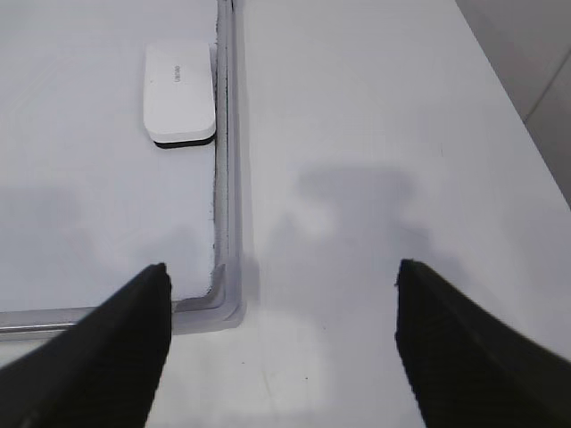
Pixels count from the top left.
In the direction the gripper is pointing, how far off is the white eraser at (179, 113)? Still 294 millimetres.
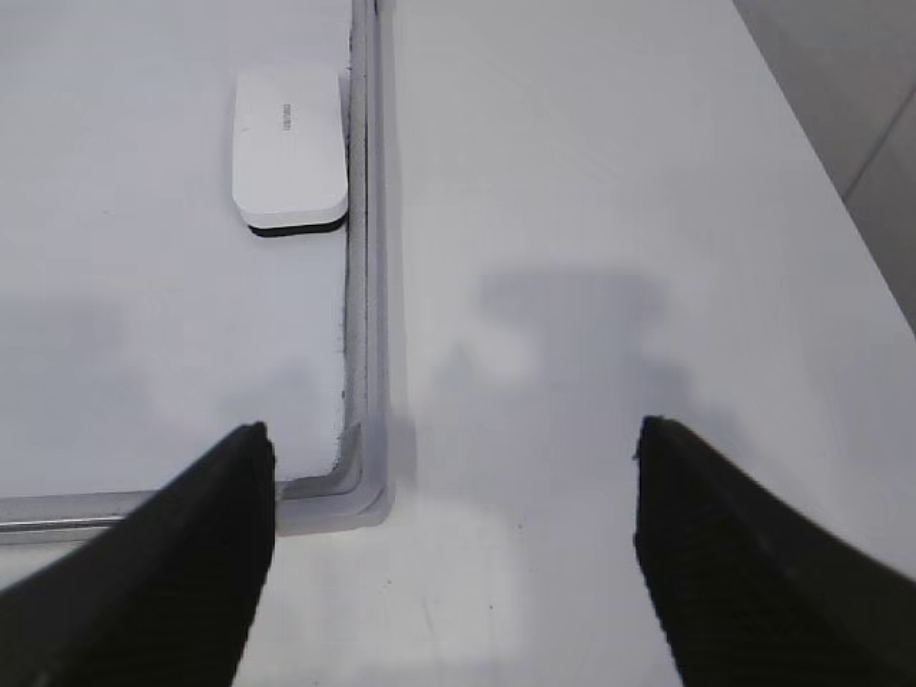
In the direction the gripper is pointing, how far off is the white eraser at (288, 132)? Still 329 millimetres.
